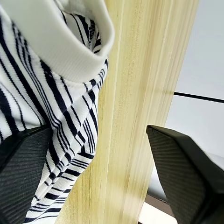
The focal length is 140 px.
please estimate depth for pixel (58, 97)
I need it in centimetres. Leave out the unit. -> 8.6
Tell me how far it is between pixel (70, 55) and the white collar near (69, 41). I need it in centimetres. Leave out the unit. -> 0.7
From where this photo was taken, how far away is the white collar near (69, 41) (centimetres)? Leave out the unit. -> 7.7
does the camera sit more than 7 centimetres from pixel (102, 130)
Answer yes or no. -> yes
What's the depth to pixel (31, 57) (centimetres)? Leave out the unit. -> 6.9
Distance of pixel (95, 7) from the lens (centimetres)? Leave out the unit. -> 9.1
